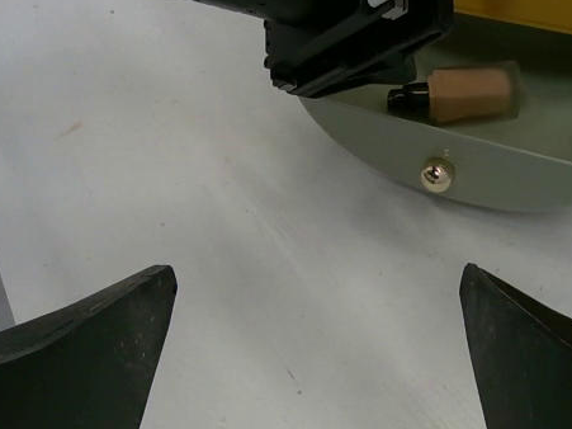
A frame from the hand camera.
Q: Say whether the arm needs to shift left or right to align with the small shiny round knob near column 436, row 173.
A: To reach the small shiny round knob near column 436, row 173, the hand has to go right.
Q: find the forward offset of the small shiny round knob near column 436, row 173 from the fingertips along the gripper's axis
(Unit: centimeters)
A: The remaining forward travel before the fingers are even with the small shiny round knob near column 436, row 173 is 15.0 cm.
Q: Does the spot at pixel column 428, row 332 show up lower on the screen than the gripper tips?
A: Yes.
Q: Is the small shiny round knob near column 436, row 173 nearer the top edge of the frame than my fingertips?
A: Yes.
